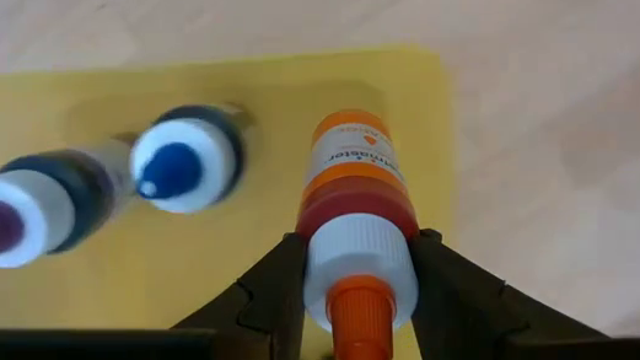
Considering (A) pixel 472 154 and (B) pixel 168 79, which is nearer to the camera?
(B) pixel 168 79

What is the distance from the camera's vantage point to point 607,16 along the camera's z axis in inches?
8.52

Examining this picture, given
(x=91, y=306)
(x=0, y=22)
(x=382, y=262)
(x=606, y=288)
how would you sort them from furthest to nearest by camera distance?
(x=606, y=288)
(x=91, y=306)
(x=0, y=22)
(x=382, y=262)

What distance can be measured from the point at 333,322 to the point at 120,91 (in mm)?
170

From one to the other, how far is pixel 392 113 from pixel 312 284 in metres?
0.14

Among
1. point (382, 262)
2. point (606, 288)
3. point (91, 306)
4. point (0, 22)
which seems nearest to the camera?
point (382, 262)

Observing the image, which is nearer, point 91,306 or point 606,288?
point 91,306

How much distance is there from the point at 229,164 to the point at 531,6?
18.7cm

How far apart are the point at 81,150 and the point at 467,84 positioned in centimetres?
18.6

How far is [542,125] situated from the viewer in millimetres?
225

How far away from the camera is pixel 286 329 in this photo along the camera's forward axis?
0.07 meters

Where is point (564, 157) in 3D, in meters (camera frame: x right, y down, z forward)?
(0.140, -0.013, 0.231)

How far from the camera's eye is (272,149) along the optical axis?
0.690 feet

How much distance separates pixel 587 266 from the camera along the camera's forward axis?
24.8 cm

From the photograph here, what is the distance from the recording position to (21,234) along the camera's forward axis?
10.9cm

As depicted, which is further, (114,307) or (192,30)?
(114,307)

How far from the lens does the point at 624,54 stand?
0.22 m

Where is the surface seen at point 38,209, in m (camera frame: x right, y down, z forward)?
(-0.081, 0.008, 0.110)

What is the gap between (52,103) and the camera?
0.19 metres

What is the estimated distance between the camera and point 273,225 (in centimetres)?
21.9

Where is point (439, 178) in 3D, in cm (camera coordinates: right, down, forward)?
(6.6, -0.1, 22.5)

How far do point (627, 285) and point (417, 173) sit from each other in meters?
0.16

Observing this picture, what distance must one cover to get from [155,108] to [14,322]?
14.5 cm
